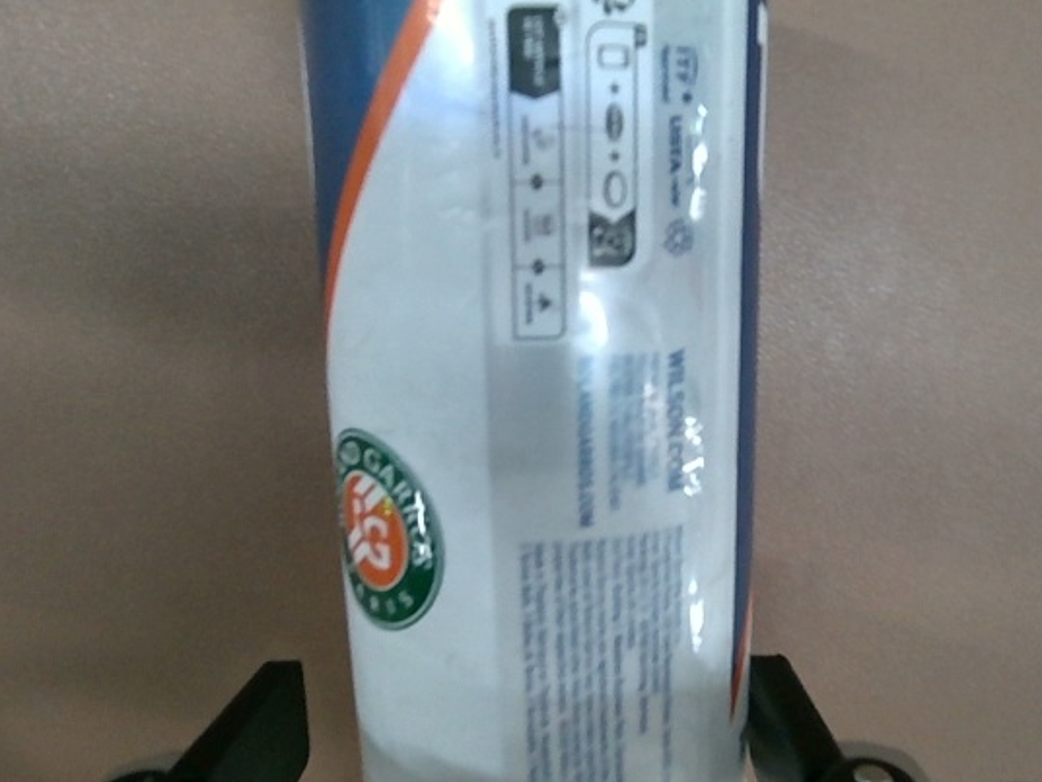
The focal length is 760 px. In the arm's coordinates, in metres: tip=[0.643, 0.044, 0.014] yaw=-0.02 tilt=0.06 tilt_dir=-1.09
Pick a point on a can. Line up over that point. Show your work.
Can: pixel (537, 100)
Spot straight below the gripper: (530, 635)
Offset right in the image ≈ 0.005 m
Offset up in the image ≈ 0.106 m
Image right, in the arm's axes = (cos(yaw), sin(yaw)) = (cos(-0.02), sin(-0.02)) = (1.000, -0.020)
Image up, in the arm's axes = (-sin(yaw), cos(yaw)) = (0.020, 1.000)
Move = offset right × image right + offset up × image up = 0.005 × (1.000, -0.020) + 0.106 × (0.020, 1.000) = (0.007, 0.106) m
Goal = tip + move = (0.643, 0.044) + (0.007, 0.106) = (0.650, 0.150) m
Length of the move = √(0.007² + 0.106²) = 0.106 m
Lined up before the move (within 0.02 m)? 0.106 ≥ 0.02, so no
